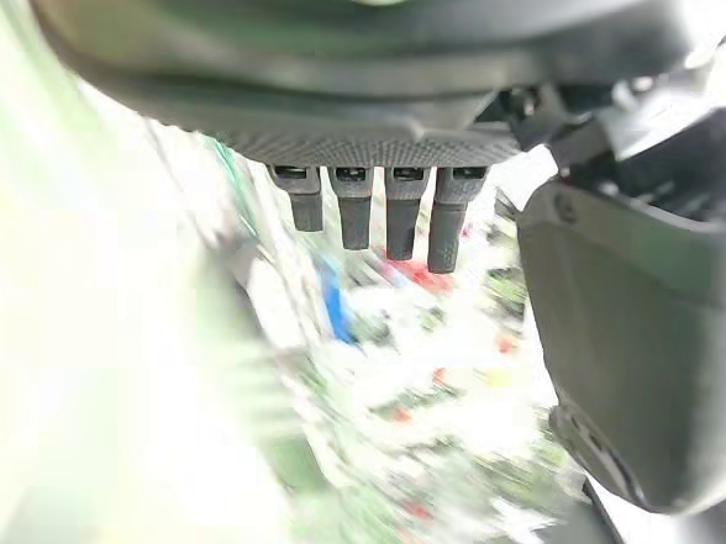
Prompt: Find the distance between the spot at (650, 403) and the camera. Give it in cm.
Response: 6.6 centimeters.

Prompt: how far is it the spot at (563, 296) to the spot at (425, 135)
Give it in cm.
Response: 4.1 centimeters.

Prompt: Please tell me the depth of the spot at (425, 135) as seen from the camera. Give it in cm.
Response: 6.8 centimeters.

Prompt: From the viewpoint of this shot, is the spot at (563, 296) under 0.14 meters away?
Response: Yes.

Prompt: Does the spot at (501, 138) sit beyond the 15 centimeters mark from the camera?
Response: No.

